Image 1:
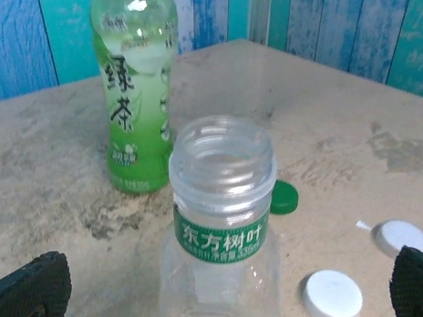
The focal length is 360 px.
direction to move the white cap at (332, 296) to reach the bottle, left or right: left
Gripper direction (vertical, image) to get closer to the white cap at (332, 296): down.
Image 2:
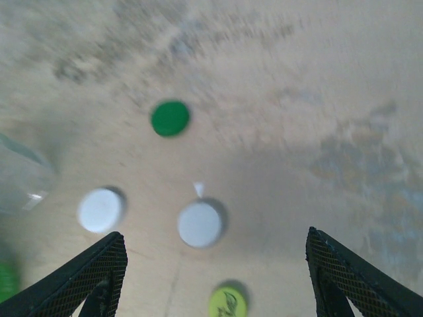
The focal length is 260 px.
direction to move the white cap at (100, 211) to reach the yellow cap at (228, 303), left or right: right
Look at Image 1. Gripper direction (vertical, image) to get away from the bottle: down.
